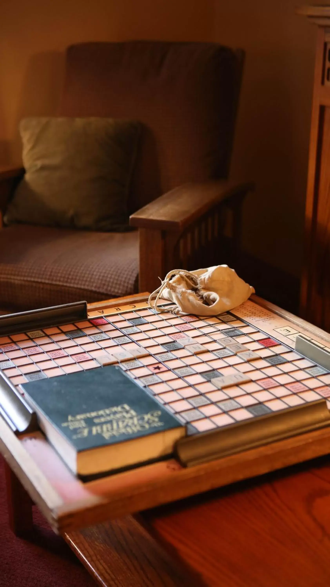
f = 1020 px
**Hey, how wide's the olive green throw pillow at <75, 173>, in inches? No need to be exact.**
~18 inches

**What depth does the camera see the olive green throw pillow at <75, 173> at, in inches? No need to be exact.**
~112 inches

